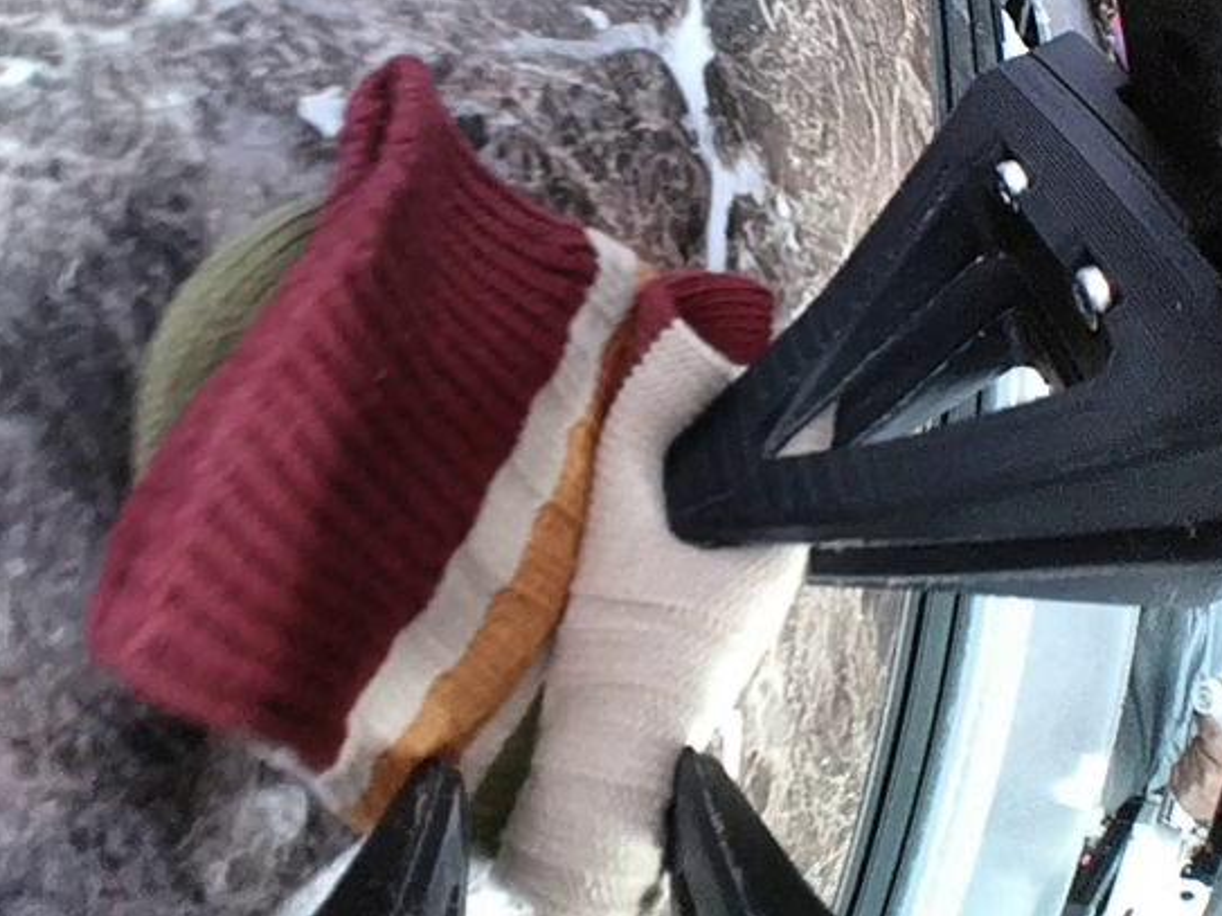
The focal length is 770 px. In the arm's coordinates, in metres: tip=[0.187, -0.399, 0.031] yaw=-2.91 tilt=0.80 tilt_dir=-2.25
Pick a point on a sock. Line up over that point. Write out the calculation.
Sock: pixel (669, 626)
Spot straight below the gripper: (565, 784)
Gap right in the picture ≈ 0.014 m
Gap up in the picture ≈ 0.020 m
Picture right, in the arm's axes = (cos(yaw), sin(yaw)) = (cos(-2.91), sin(-2.91)) = (-0.973, -0.230)
Picture up, in the arm's axes = (-sin(yaw), cos(yaw)) = (0.230, -0.973)
Move = gap right * picture right + gap up * picture up = 0.014 * (-0.973, -0.230) + 0.020 * (0.230, -0.973) = (-0.009, -0.023) m
New position = tip + move = (0.187, -0.399) + (-0.009, -0.023) = (0.178, -0.422) m
Length of the move = sqrt((-0.009)^2 + (-0.023)^2) = 0.025 m
Lined up to begin with (within 0.02 m)? 0.025 >= 0.02, so no
